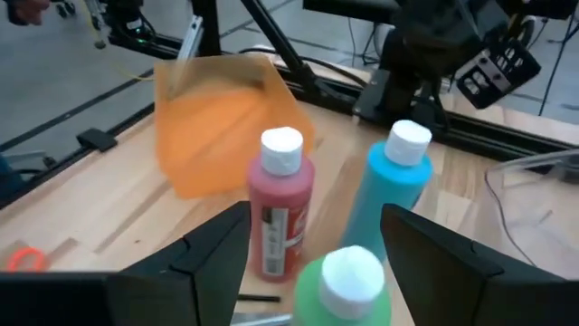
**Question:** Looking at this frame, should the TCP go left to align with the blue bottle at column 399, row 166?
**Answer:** no

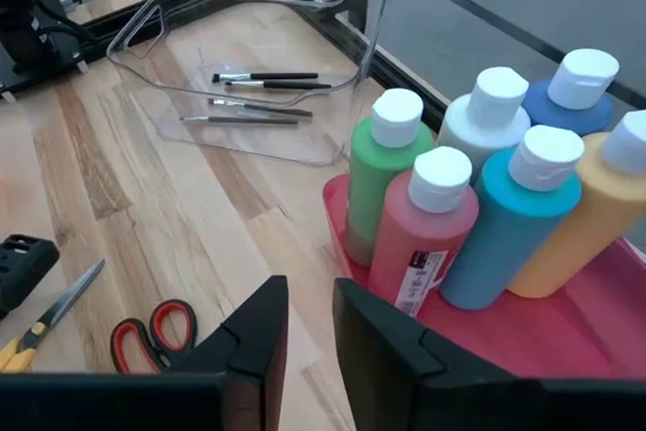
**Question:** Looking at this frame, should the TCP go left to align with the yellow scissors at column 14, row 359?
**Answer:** yes

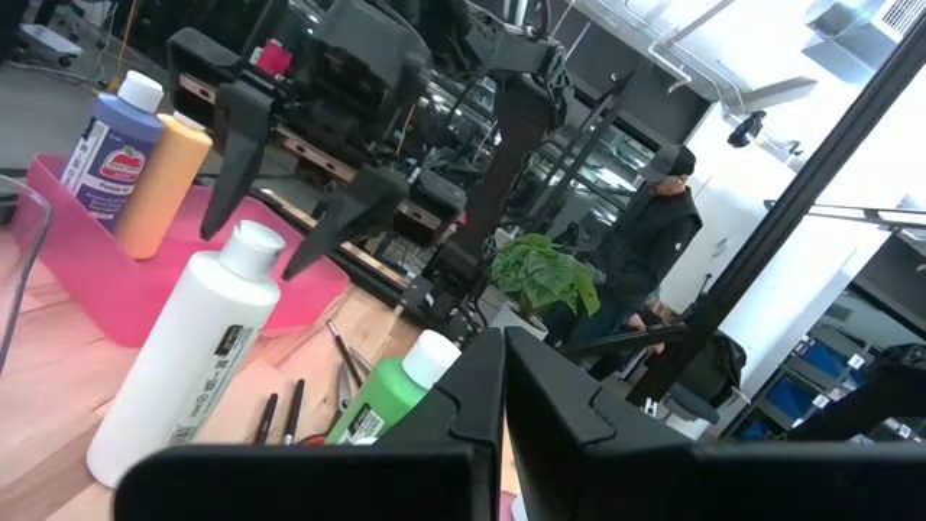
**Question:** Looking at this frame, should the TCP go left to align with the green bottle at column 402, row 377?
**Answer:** yes

